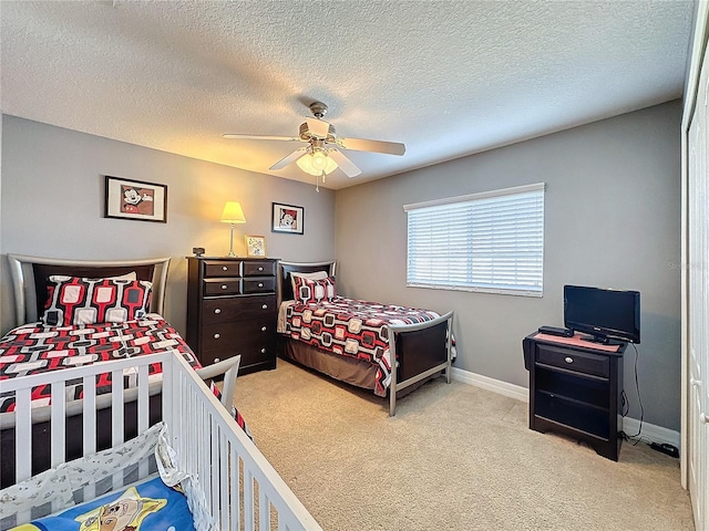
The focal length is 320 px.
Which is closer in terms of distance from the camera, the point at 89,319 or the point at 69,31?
the point at 69,31

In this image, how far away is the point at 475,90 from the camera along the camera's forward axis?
84.1 inches

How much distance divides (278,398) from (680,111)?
376 centimetres

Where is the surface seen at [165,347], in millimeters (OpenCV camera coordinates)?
(-1152, 503, 1940)

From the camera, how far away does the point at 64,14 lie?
1.50 meters

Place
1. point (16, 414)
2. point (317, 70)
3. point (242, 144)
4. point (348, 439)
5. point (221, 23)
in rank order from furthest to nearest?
point (242, 144) > point (348, 439) > point (317, 70) > point (221, 23) > point (16, 414)

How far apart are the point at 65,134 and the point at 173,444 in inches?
118

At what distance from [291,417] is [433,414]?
1166mm

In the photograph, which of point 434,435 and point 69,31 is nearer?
point 69,31

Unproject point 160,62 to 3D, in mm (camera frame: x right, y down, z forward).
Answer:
(-1140, -1192, 1865)

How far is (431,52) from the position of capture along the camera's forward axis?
5.78 ft

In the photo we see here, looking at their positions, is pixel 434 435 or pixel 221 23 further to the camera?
pixel 434 435

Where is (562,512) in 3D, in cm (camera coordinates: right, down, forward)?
(106, 126, 162)

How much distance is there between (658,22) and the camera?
1.53 meters

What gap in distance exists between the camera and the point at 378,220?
4.36m

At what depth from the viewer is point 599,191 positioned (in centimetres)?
255

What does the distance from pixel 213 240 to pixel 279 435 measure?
242cm

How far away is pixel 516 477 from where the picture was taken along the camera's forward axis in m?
1.88

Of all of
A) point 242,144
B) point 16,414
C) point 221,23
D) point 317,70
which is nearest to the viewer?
point 16,414

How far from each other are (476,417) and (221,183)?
3630mm

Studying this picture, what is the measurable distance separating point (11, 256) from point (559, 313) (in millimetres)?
4579

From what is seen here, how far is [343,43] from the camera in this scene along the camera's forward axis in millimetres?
1689

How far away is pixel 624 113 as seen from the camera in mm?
2418
